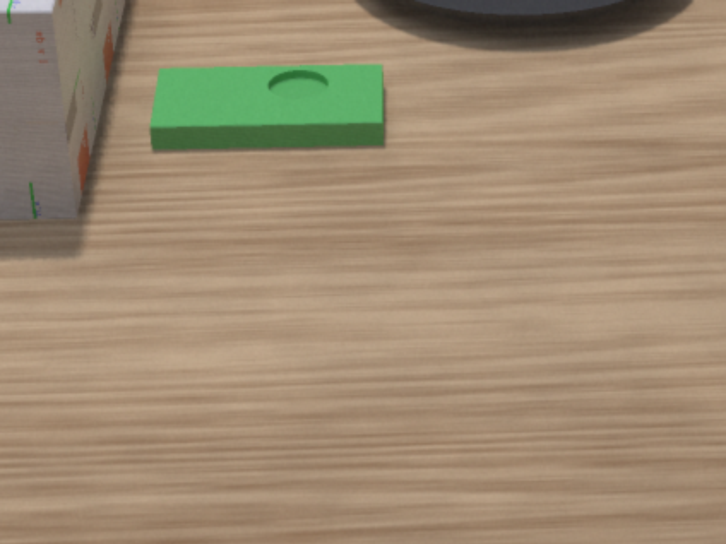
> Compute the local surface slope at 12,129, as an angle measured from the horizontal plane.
90 deg
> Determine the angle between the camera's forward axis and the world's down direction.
57 deg
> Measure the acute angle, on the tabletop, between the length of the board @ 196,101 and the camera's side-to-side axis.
0 deg
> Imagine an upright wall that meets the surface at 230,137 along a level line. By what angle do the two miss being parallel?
0 deg
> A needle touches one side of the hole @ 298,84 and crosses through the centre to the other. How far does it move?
30 millimetres
